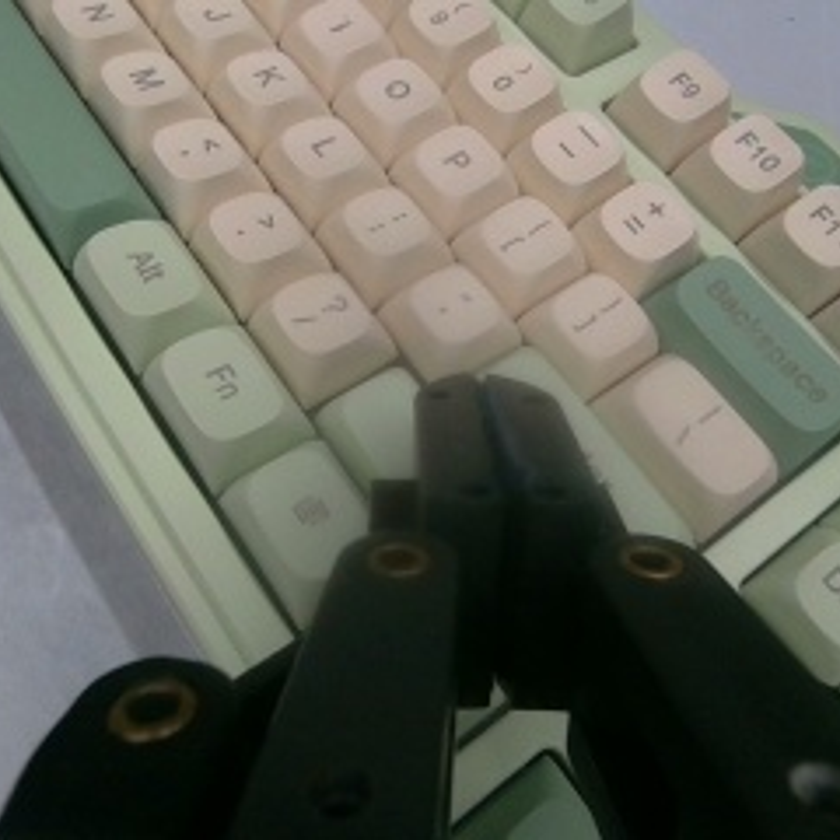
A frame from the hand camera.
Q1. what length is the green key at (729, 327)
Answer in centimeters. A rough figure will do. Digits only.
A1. 3

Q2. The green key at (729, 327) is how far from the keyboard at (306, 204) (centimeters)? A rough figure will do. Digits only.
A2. 7

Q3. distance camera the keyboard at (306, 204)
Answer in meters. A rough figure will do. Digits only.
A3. 0.13

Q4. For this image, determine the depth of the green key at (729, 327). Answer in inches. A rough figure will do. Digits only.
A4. 5

